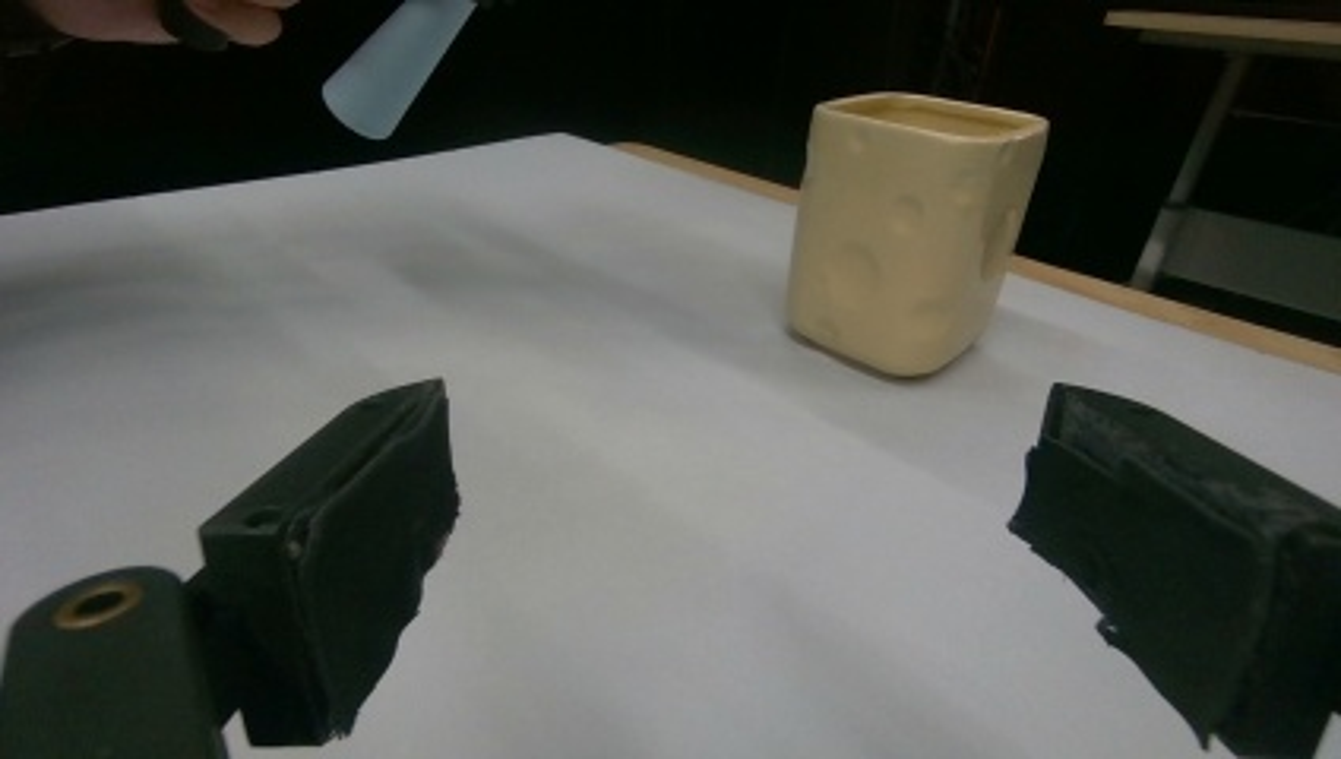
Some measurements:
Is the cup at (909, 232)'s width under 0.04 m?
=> No
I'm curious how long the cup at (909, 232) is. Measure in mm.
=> 138 mm
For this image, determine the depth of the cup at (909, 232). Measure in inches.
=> 11.1 in
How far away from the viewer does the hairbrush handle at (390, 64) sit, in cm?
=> 27.2 cm
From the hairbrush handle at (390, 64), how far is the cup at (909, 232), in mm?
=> 219 mm
